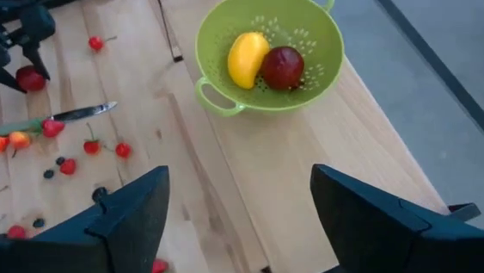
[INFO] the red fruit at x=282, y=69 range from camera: 0.30 metres.
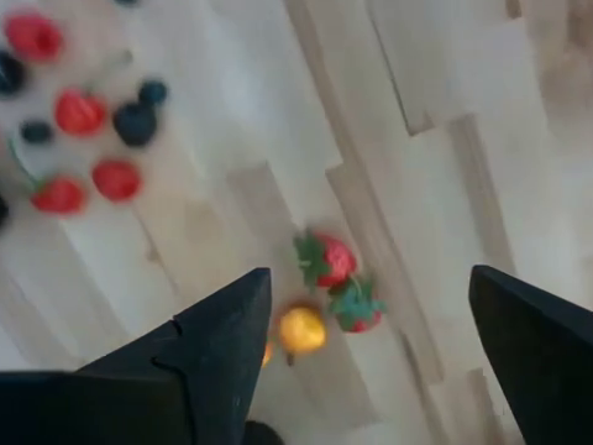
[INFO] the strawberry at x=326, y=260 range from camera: 0.25 metres.
